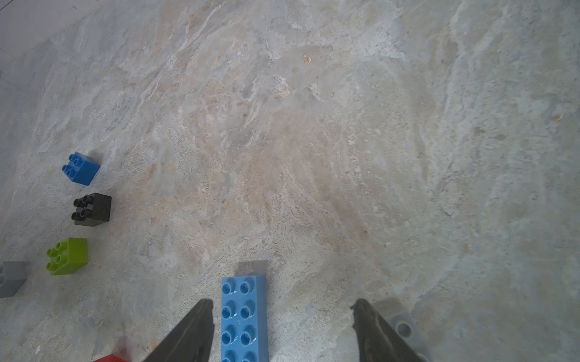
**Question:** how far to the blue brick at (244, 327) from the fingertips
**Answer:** around 8.0 cm

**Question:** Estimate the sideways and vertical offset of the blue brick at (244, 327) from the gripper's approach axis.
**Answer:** left: 2.8 cm, down: 6.8 cm

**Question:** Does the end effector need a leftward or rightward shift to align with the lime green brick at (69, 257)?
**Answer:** left

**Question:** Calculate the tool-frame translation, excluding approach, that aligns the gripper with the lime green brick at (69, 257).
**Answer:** left: 25.4 cm, down: 8.6 cm

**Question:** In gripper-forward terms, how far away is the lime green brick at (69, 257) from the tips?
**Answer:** around 11.9 cm

